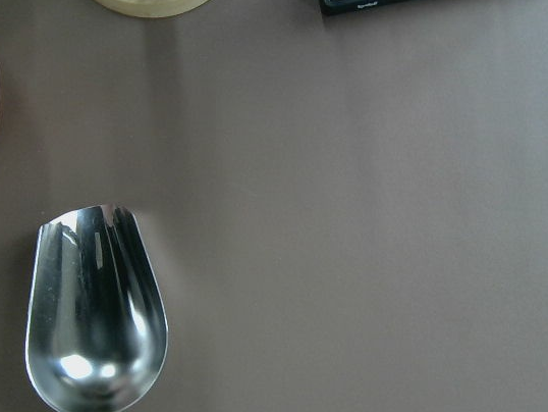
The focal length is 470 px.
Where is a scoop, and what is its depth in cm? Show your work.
Pixel: (97, 324)
Edges: (26, 326), (167, 339)
Size in pixels = sqrt((167 - 26)^2 + (339 - 326)^2) = 142 px
Real size ≈ 9.8 cm
Distance from the camera = focal length * real size / size in pixels = 470 * 9.8 / 142 = 32.4 cm
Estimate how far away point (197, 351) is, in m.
0.36
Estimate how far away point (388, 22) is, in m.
0.37
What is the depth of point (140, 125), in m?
0.36
